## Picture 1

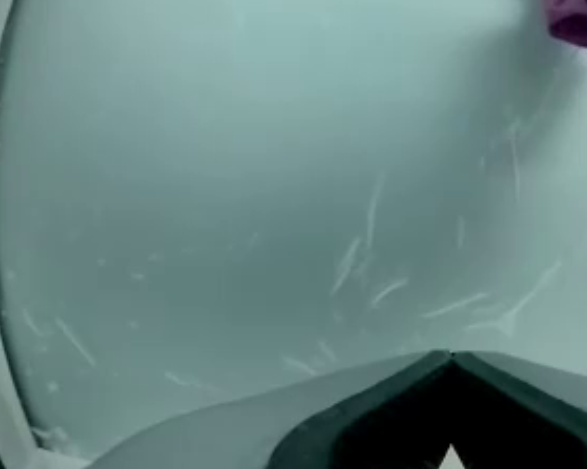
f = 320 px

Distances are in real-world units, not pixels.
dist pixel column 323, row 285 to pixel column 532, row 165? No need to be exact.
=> 220 mm
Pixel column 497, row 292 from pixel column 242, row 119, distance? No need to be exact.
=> 268 mm
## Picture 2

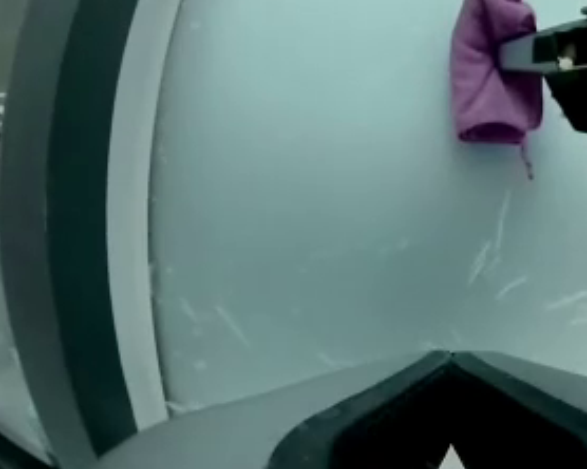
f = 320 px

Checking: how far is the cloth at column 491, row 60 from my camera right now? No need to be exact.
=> 197 mm
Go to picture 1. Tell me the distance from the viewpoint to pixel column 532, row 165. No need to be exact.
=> 230 mm
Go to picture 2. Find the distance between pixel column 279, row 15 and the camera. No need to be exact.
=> 275 mm
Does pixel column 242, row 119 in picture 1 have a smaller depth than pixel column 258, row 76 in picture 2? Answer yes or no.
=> Yes
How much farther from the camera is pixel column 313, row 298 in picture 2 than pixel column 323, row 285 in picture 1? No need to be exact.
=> 49 mm
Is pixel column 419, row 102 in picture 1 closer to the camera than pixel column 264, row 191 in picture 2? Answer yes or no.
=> Yes
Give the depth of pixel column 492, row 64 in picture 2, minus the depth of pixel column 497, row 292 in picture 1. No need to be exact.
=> -60 mm
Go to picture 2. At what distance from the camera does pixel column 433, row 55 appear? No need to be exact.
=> 239 mm
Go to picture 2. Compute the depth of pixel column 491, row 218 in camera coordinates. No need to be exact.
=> 249 mm
